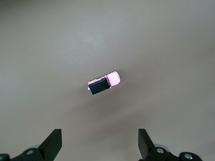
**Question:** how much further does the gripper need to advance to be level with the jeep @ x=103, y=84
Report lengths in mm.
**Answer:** 334 millimetres

